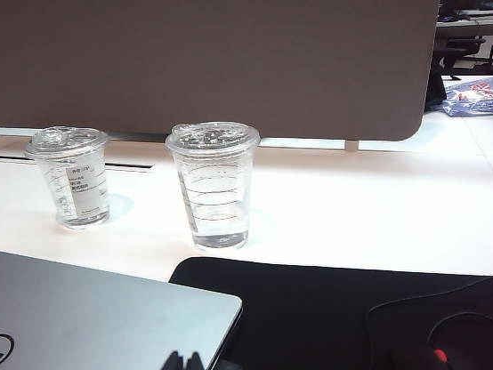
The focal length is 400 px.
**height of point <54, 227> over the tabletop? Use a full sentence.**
Relative to the tabletop, the height of point <54, 227> is 0.0 cm.

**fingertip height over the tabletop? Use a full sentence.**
To bring its tips level with the tabletop, the hand must descend 16.2 cm.

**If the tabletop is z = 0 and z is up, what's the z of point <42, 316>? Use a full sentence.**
Relative to the tabletop, the height of point <42, 316> is 2.4 cm.

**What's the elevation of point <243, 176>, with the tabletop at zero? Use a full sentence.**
Relative to the tabletop, the height of point <243, 176> is 8.5 cm.

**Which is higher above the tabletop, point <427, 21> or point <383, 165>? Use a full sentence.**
The one that's higher is point <427, 21>.

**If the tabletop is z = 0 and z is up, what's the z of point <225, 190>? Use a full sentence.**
Point <225, 190> is 7.6 cm above the tabletop.

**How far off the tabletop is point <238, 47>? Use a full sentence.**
Relative to the tabletop, the height of point <238, 47> is 17.4 cm.

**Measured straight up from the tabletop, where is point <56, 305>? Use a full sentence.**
Measured up from the tabletop, point <56, 305> is at 2.4 cm.

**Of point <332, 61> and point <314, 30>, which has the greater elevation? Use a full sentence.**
Of point <332, 61> and point <314, 30>, point <314, 30> is higher.

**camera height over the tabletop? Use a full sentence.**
The lens's height over the tabletop is 23.8 cm.

